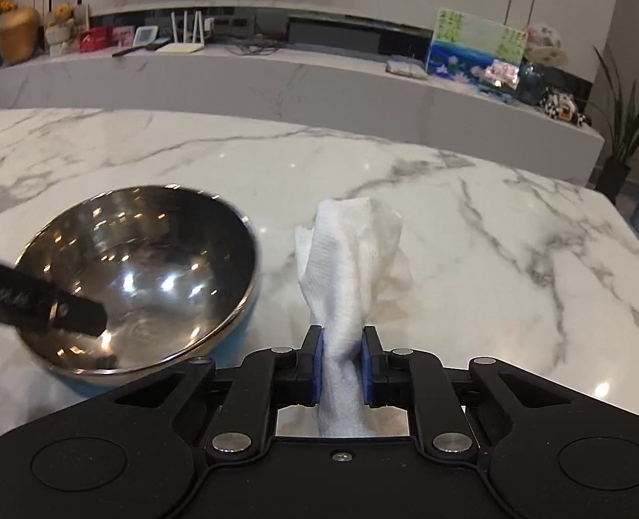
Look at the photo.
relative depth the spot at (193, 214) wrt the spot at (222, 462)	159 mm
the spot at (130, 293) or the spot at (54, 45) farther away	the spot at (54, 45)
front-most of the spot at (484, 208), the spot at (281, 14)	the spot at (484, 208)
